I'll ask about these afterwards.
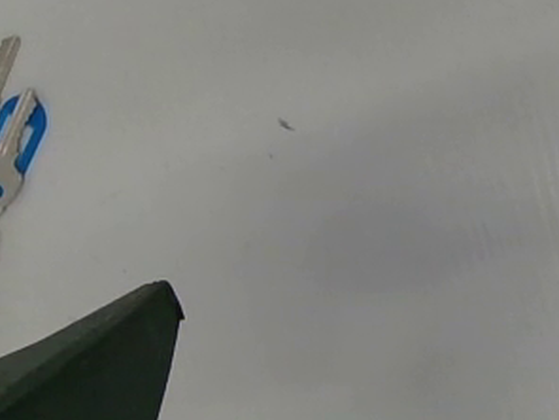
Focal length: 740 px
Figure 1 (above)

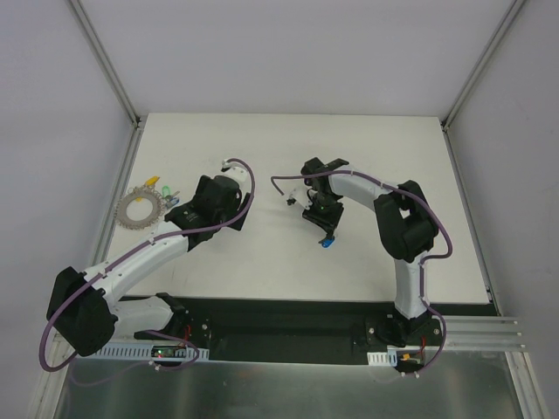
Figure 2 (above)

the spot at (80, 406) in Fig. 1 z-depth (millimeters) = 109
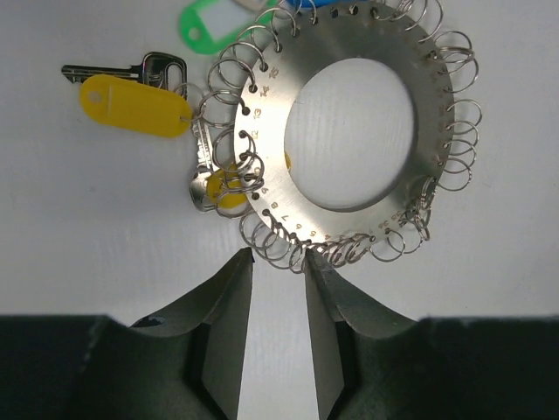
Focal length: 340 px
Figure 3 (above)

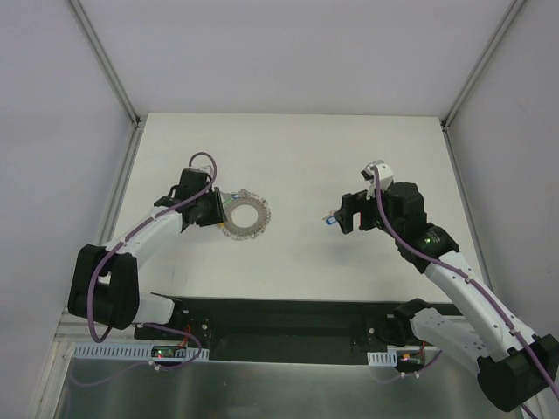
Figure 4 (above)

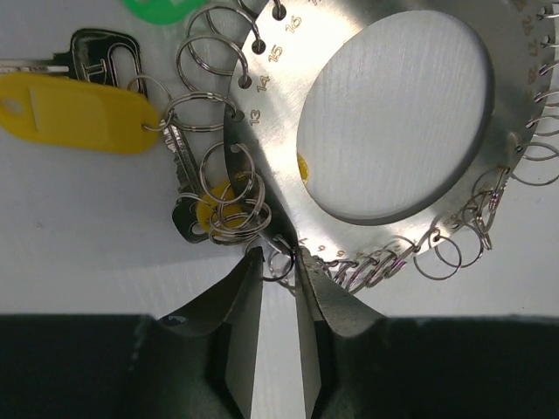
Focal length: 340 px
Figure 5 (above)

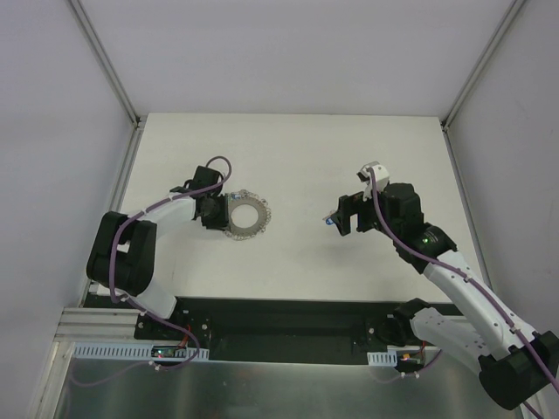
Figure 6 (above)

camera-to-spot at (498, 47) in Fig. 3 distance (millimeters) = 207
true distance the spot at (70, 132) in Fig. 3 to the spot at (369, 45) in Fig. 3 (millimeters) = 154
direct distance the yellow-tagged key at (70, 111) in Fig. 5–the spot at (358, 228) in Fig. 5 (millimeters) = 118
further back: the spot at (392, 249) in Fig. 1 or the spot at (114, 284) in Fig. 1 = spot at (114, 284) in Fig. 1
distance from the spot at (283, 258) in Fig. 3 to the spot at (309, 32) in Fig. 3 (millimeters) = 124
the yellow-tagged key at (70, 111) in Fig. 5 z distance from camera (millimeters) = 103
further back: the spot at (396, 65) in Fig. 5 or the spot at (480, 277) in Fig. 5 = spot at (480, 277) in Fig. 5
